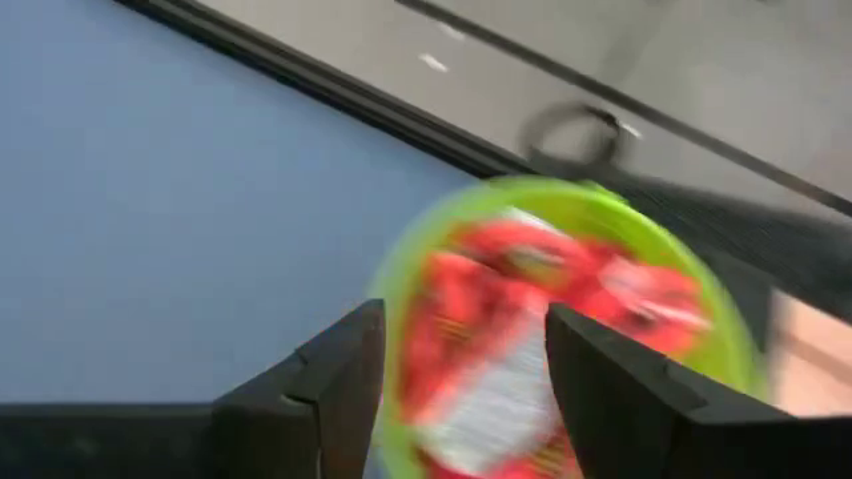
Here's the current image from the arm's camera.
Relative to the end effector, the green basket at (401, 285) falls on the left.
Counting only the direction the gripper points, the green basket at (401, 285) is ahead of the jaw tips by 49 mm.
